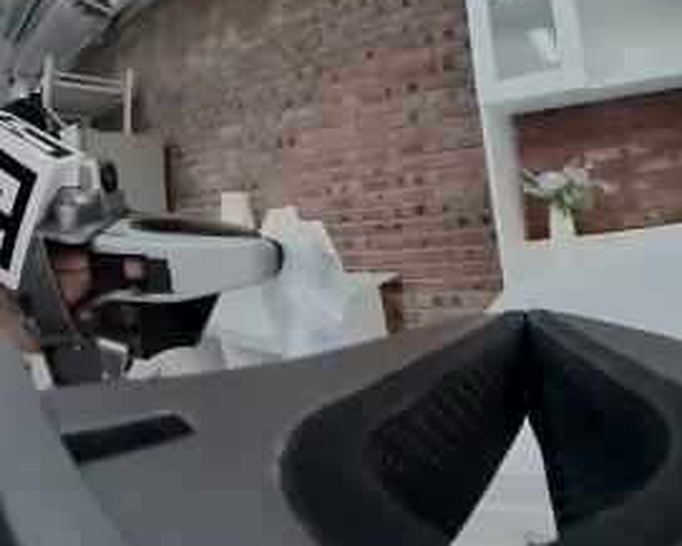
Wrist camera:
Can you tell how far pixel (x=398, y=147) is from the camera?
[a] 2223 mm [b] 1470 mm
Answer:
[b] 1470 mm
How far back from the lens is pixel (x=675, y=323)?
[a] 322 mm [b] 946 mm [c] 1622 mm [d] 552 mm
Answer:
[d] 552 mm
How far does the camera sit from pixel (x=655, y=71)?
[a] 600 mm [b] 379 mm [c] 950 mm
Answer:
[a] 600 mm
